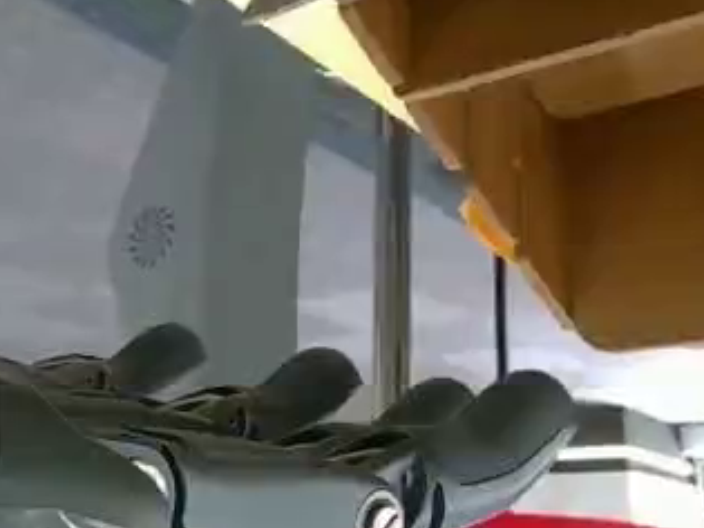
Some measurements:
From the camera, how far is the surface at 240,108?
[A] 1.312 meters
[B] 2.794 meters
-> A
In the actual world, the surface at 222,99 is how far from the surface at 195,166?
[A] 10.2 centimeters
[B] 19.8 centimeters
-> A
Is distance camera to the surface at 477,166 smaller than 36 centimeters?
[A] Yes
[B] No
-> A
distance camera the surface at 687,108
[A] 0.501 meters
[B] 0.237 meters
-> B
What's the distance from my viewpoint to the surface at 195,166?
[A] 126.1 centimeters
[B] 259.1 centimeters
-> A
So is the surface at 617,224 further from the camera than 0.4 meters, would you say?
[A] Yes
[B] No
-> B
